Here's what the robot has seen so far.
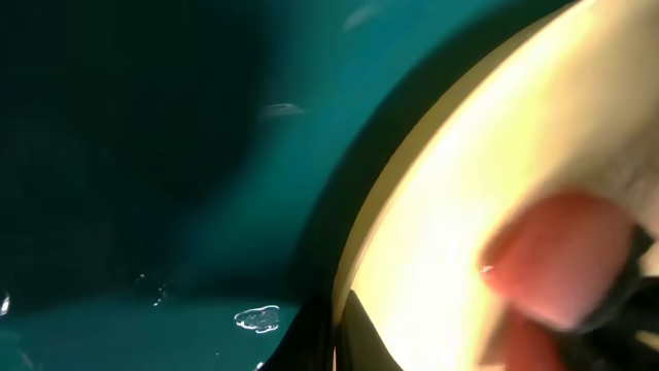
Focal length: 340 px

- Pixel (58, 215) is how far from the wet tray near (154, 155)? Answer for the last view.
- ~0.024 m
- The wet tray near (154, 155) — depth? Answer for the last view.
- 0.071 m.
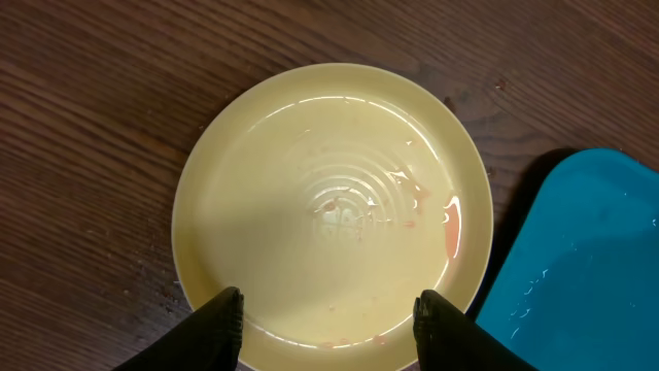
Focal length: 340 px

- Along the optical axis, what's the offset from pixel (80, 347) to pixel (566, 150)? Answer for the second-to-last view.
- About 0.022 m further away.
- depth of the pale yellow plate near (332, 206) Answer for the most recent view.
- The depth is 0.214 m.
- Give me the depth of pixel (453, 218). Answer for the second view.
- 0.217 m or so.
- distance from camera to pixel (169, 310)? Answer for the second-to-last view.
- Roughly 0.088 m from the viewpoint.
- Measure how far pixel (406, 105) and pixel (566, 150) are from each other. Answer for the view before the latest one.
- 0.061 m
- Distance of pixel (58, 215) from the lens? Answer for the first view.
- Its depth is about 0.070 m.
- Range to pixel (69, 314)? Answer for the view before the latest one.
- Somewhere near 0.080 m.
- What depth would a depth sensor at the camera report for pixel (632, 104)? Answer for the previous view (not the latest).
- 0.107 m.
